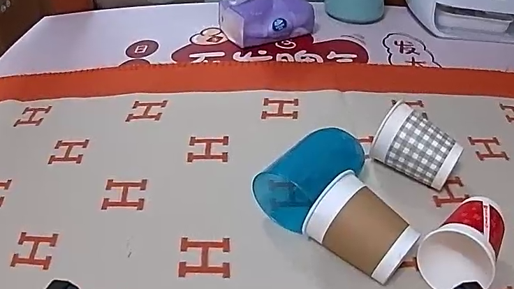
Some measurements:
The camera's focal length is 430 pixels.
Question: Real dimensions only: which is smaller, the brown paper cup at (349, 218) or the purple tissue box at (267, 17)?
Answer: The brown paper cup

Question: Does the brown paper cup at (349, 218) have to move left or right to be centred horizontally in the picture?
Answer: Left

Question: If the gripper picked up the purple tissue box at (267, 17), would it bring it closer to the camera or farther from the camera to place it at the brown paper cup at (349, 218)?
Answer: Closer

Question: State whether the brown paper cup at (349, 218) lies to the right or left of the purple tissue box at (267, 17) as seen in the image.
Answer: Right

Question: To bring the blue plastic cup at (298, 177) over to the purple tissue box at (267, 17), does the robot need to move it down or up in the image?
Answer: Up

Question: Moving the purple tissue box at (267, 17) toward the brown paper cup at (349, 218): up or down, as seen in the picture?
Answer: Down

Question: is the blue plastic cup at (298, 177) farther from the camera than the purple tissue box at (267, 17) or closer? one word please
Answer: Closer

